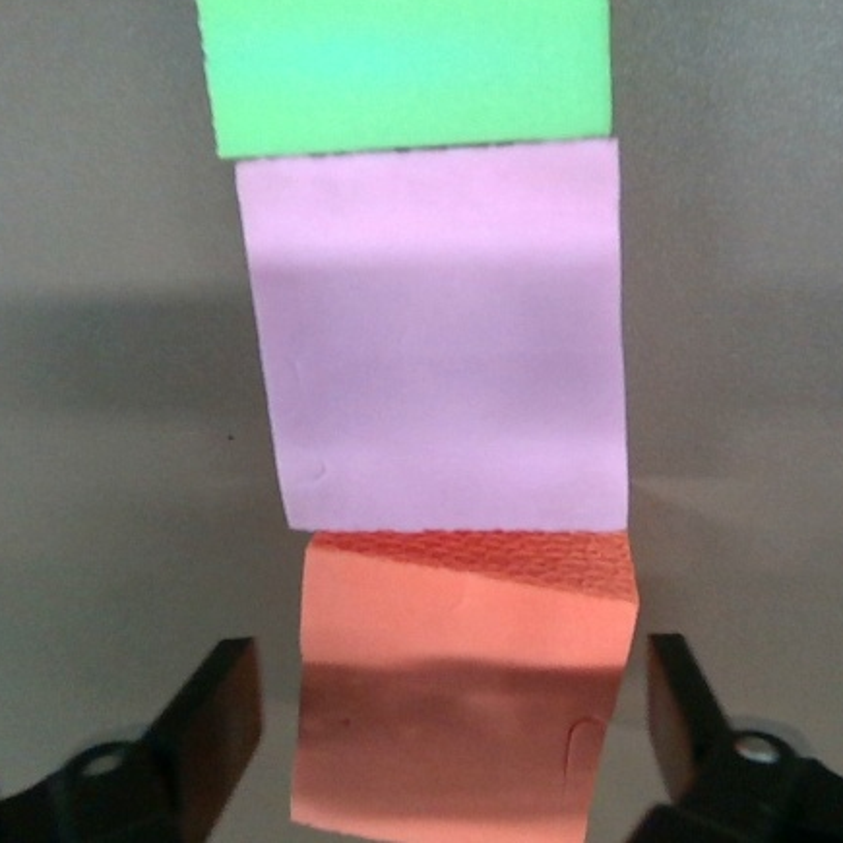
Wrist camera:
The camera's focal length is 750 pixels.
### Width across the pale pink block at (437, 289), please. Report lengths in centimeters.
Probably around 5.9 centimeters.

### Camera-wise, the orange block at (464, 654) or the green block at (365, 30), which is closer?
That's the green block.

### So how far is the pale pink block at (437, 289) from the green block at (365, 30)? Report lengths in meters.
Close to 0.039 meters.

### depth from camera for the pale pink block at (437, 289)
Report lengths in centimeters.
Approximately 12.0 centimeters.

